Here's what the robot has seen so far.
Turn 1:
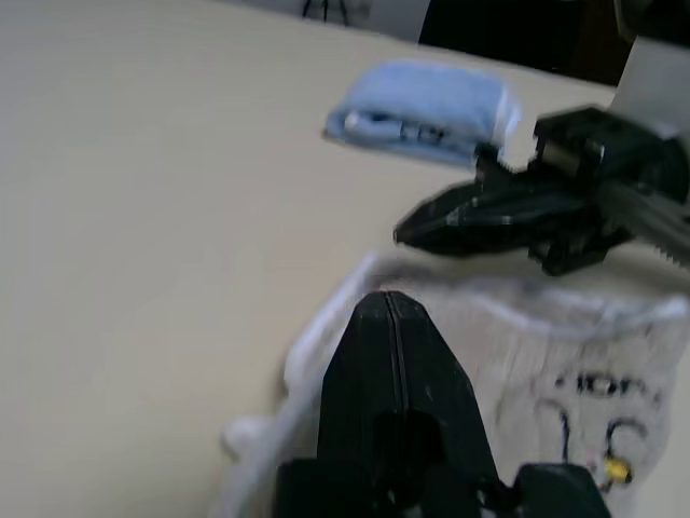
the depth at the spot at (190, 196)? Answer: approximately 309 millimeters
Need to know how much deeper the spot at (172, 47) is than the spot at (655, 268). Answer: approximately 285 millimeters
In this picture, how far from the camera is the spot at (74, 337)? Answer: approximately 211 millimeters
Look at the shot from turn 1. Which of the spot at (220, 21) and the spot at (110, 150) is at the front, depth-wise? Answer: the spot at (110, 150)
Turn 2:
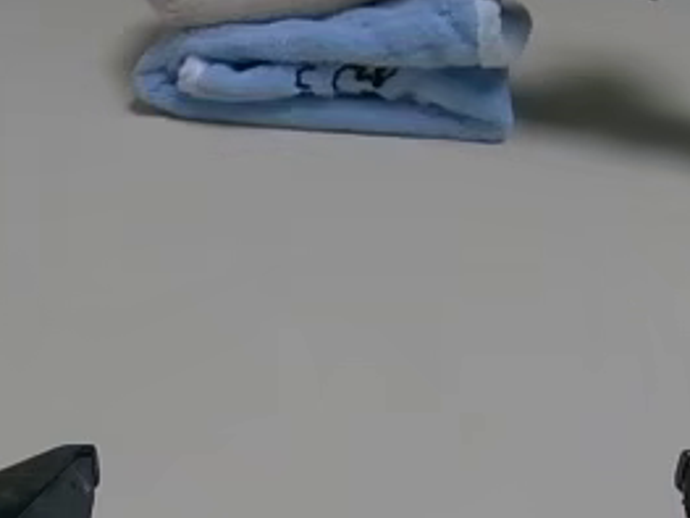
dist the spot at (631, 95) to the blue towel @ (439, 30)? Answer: approximately 131 millimeters
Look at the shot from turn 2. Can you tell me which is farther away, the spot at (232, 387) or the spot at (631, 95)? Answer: the spot at (631, 95)
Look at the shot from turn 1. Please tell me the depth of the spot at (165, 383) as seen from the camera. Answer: approximately 195 millimeters
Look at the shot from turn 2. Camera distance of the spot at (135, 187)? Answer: approximately 419 millimeters
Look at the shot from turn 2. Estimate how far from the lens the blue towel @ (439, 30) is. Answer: approximately 451 millimeters
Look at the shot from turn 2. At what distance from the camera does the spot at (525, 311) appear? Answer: approximately 342 millimeters
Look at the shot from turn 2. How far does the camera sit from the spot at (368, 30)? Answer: approximately 454 millimeters
